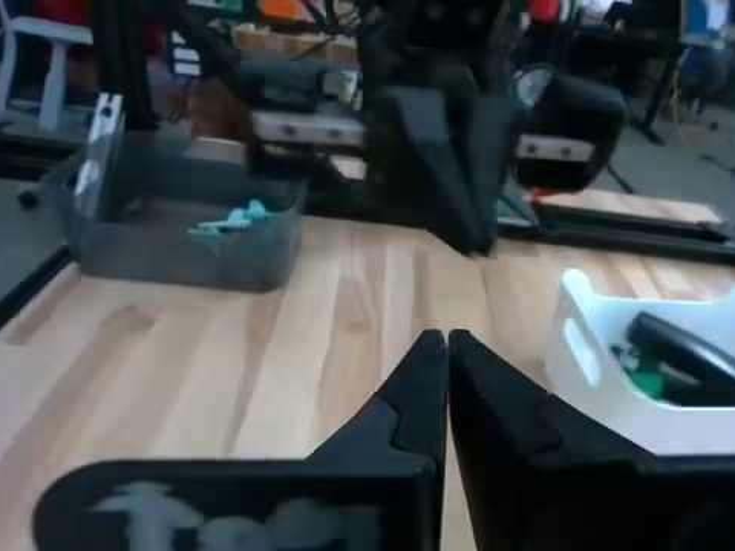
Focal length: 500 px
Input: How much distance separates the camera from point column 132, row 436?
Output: 315 millimeters or so.
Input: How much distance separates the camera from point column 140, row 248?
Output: 418 millimeters or so.
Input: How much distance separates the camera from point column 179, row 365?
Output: 367 millimeters or so.
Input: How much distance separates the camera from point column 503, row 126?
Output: 216 millimeters or so.
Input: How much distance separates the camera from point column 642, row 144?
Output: 3855 millimeters or so.
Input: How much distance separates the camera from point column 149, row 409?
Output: 333 millimeters or so.
